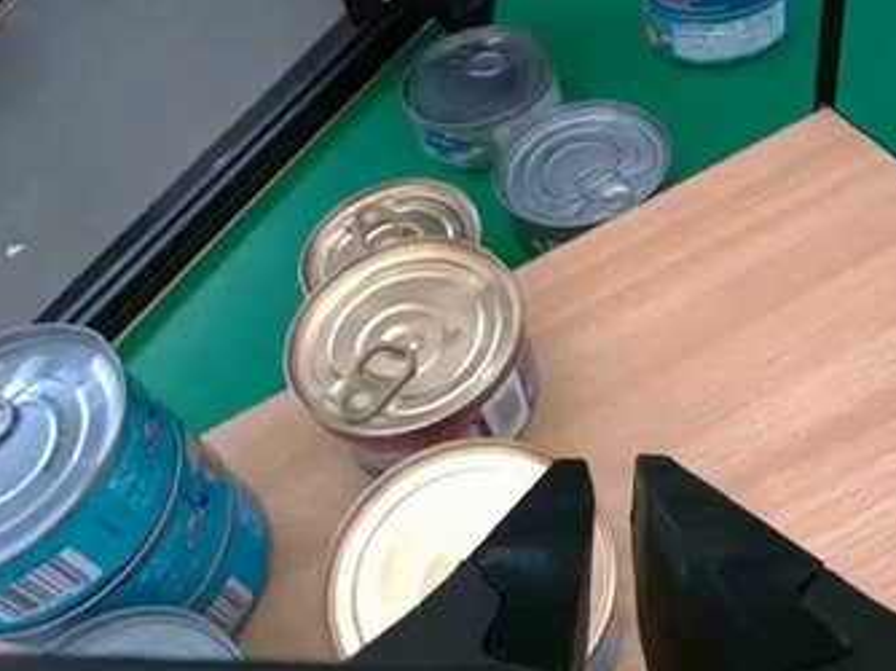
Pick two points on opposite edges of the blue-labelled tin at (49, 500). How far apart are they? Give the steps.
Physical span ≈ 8.7 cm
Endpoints: (45, 325), (53, 626)
Apparent span = √((53 - 45)² + (626 - 325)²) = 301 px
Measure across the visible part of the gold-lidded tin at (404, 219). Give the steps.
Physical span ≈ 8.2 cm
Endpoints: (303, 250), (468, 201)
Apparent span = √((468 - 303)² + (250 - 201)²) = 172 px
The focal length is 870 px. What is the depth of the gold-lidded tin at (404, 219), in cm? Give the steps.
Depth = focal length · physical span / apparent span = 870 · 8.2 / 172 = 41.5 cm
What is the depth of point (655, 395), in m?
0.31
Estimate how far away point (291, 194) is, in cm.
49.9
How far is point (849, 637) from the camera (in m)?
0.06
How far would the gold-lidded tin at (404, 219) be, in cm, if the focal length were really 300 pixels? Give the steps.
Depth = focal length · physical span / apparent span = 300 · 8.2 / 172 = 14.3 cm
